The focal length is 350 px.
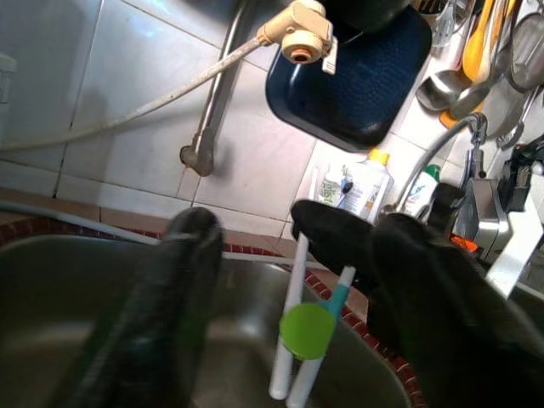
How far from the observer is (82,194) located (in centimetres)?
46.1

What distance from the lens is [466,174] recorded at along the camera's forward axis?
55.7 cm

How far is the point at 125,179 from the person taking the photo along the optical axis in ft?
1.587

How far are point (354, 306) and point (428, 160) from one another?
383 mm

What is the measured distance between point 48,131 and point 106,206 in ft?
0.395

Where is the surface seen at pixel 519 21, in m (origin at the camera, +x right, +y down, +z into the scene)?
(0.508, -0.378, 0.707)

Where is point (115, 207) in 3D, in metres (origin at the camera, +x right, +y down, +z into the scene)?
(-0.228, 0.006, 0.488)

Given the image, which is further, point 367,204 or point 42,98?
point 367,204

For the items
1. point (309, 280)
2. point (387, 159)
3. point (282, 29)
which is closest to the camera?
point (282, 29)

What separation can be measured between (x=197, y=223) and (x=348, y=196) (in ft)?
1.918

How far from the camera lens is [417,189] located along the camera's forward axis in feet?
2.391

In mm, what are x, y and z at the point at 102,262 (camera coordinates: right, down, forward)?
(-211, 72, 418)

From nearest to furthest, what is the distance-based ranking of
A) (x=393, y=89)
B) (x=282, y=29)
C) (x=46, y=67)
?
(x=282, y=29) → (x=46, y=67) → (x=393, y=89)

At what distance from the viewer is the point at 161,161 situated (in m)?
0.500

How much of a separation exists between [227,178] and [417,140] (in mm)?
422

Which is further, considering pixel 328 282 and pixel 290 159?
pixel 290 159

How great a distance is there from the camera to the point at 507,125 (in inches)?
31.07

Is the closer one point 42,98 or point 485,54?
point 42,98

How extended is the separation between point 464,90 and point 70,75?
659 mm

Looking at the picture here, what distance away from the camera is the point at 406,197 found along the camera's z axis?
0.741 m

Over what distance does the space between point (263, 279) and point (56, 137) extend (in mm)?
345

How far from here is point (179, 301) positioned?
0.206 feet

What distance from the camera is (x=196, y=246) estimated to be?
3.09 inches
